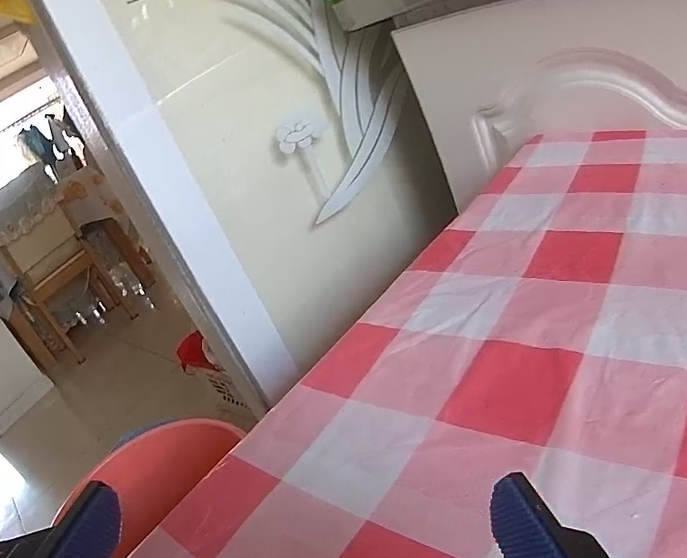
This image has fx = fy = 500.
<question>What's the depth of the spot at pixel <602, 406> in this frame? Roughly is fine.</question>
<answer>18 centimeters.</answer>
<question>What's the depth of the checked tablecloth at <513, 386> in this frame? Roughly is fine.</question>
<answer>22 centimeters.</answer>
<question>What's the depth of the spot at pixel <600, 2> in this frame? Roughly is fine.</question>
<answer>36 centimeters.</answer>
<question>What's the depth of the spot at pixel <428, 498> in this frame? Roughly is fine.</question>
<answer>18 centimeters.</answer>
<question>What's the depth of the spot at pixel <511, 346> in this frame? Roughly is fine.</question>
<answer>24 centimeters.</answer>
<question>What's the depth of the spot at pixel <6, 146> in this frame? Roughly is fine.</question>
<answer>378 centimeters.</answer>
